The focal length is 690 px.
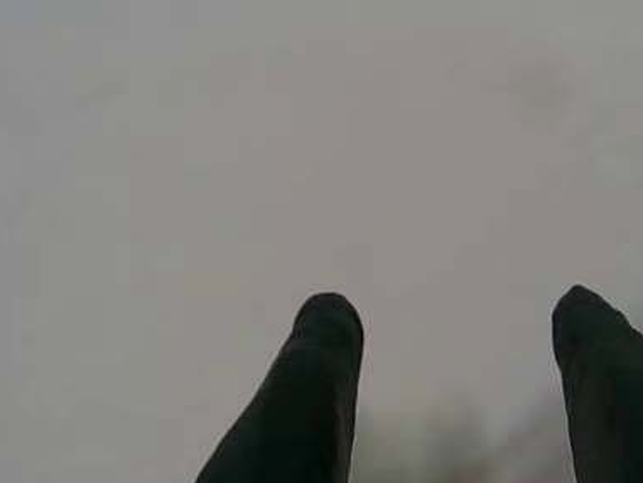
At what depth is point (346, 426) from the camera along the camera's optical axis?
8.0cm

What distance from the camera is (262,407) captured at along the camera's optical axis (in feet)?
0.25

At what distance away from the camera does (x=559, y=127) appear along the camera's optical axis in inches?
10.35

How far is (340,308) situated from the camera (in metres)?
0.10

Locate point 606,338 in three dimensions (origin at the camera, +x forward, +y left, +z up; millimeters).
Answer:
(83, -36, -12)

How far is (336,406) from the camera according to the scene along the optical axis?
7.8cm

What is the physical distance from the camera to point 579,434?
0.273 feet

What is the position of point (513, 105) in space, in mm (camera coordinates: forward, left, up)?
(270, -78, 55)

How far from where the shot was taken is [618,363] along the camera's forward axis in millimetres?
78

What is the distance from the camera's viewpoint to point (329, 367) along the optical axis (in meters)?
0.08

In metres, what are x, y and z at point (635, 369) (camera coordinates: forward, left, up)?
(0.077, -0.036, -0.015)

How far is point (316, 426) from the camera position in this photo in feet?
0.24
